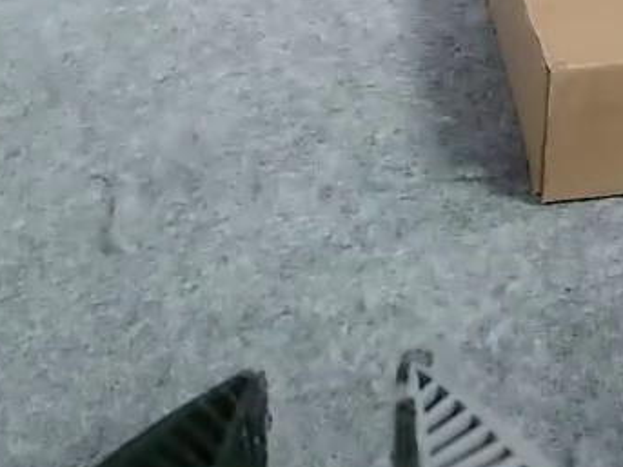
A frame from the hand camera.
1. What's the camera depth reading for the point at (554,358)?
About 0.223 metres.
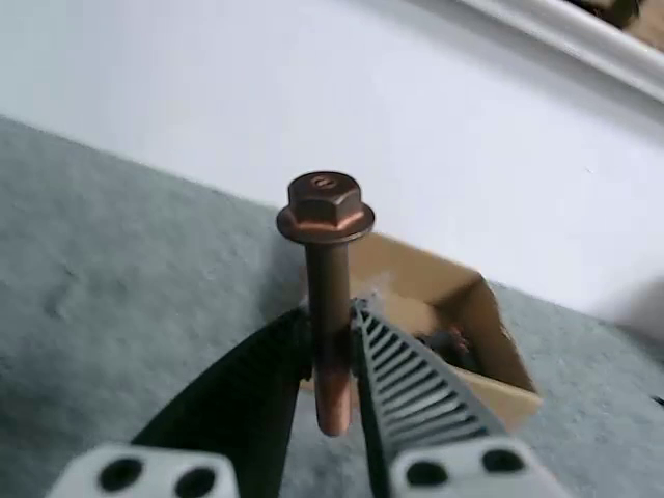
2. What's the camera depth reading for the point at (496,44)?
About 0.409 metres.
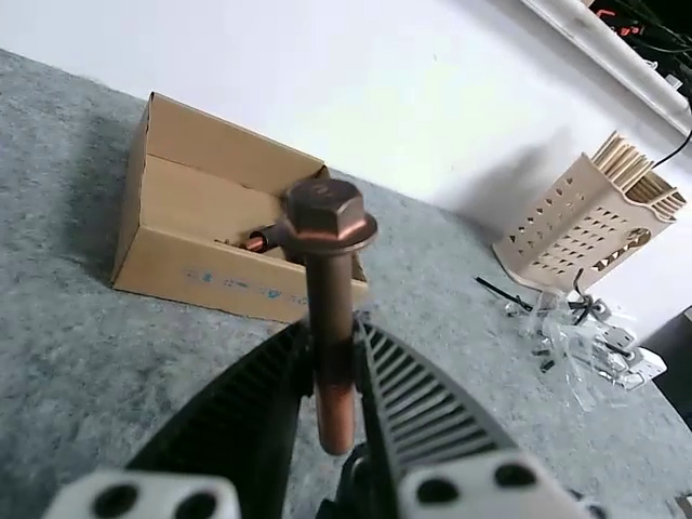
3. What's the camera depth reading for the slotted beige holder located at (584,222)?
About 0.555 metres.
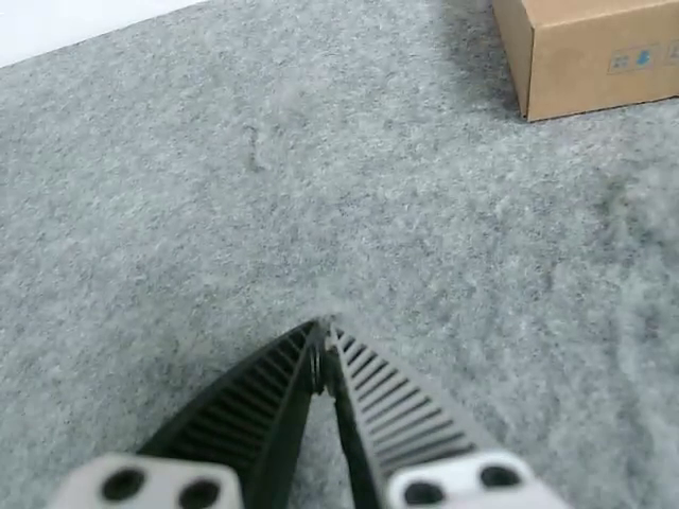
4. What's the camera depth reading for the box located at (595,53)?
About 0.204 metres.
